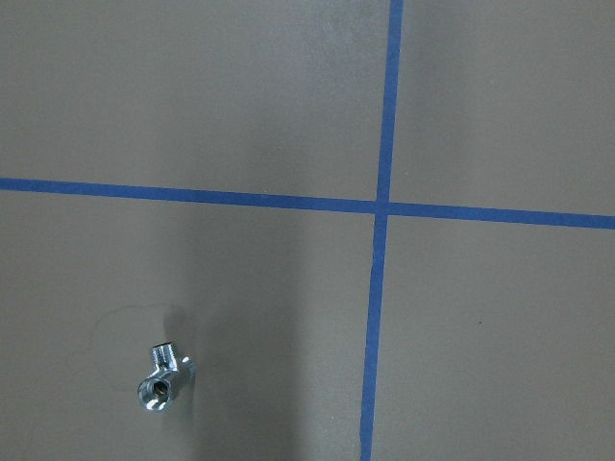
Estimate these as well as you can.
Q: What distance is the pipe seen at (164, 379) from the camera at?
(1) 20.1 cm (2) 13.2 cm (3) 8.6 cm (4) 30.7 cm
A: (4) 30.7 cm
Q: Please verify whether the lens is less than 20 cm from the point at (205, 160).
(1) No (2) Yes
A: (1) No
Q: How distant is the point at (473, 361) from the pipe seen at (164, 379)?
(1) 23.1 cm (2) 61.4 cm (3) 14.2 cm (4) 37.7 cm
A: (1) 23.1 cm
Q: How far into the scene is the point at (255, 325), counting from the camera?
(1) 50.5 cm (2) 35.7 cm
A: (2) 35.7 cm
Q: If I drew a straight line from the point at (50, 245) to the point at (500, 153), how long would it be?
(1) 37.1 cm (2) 58.7 cm
A: (1) 37.1 cm
Q: Camera-to-point at (50, 245) range?
(1) 56.8 cm (2) 36.9 cm (3) 87.5 cm
A: (2) 36.9 cm
